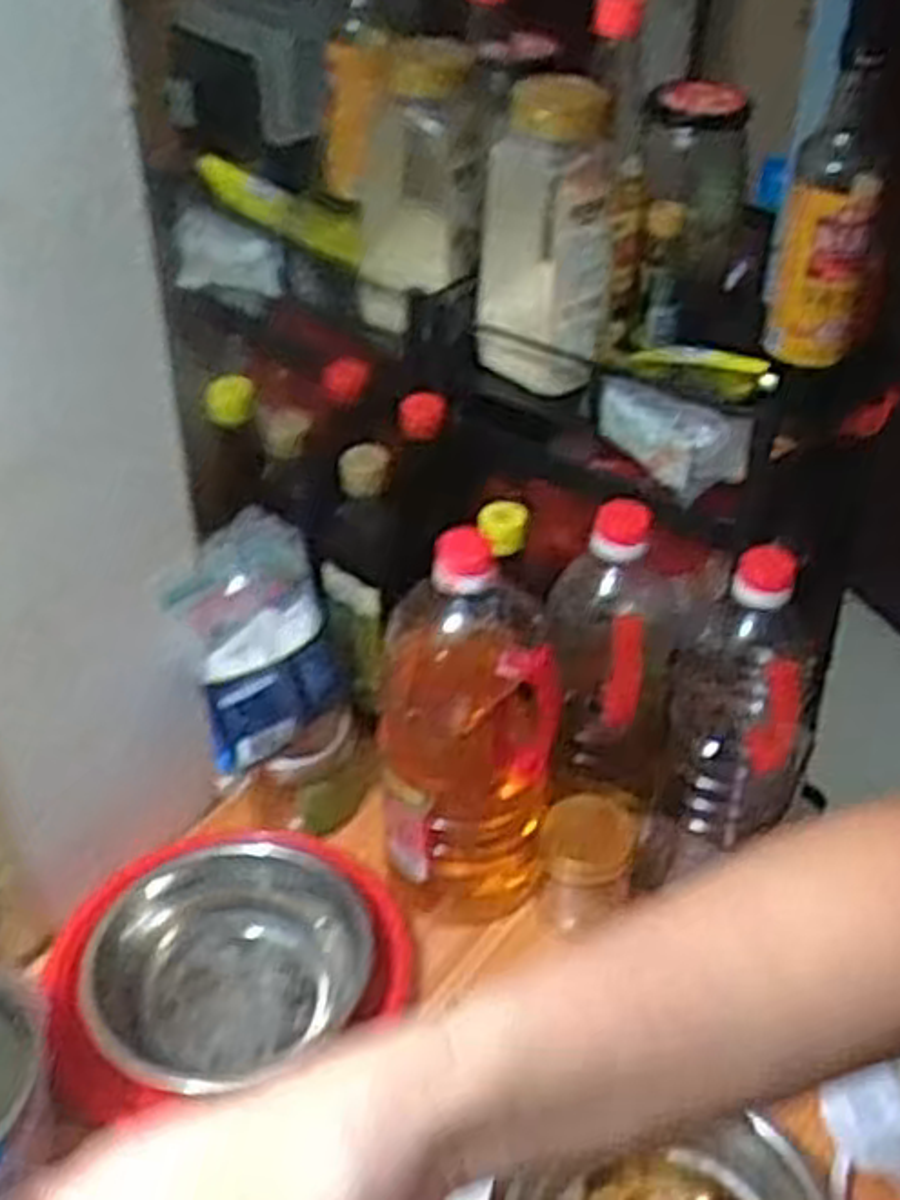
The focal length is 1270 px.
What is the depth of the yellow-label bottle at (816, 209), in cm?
86.2
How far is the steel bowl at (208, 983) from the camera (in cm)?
78.6
